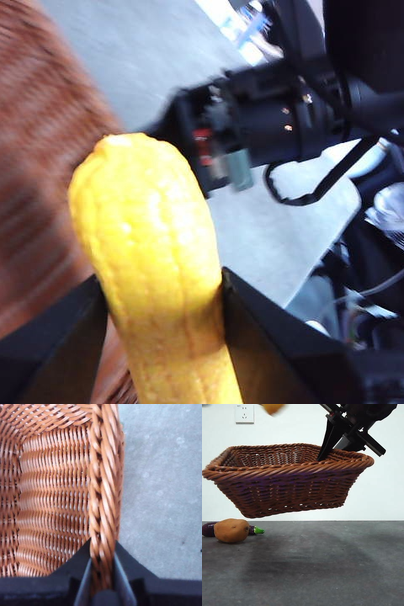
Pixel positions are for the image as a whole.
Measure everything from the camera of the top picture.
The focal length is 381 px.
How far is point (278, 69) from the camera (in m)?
0.236
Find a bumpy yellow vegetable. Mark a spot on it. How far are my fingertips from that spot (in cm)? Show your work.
Where the fingertips would meet: pixel (164, 280), depth ≈ 13.3 cm
Bumpy yellow vegetable: pixel (146, 253), depth ≈ 8.8 cm
Forward = object depth - fingertip depth = 8.8 - 13.3 = -4.5 cm
Right of the fingertips ≈ -0.4 cm
Down from the fingertips ≈ -1.5 cm
Straight-line distance = √(forward² + right² + down²) = √((-4.5)² + (-0.4)² + (-1.5)²) = 4.8 cm
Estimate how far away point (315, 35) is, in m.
0.238
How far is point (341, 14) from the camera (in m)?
0.207
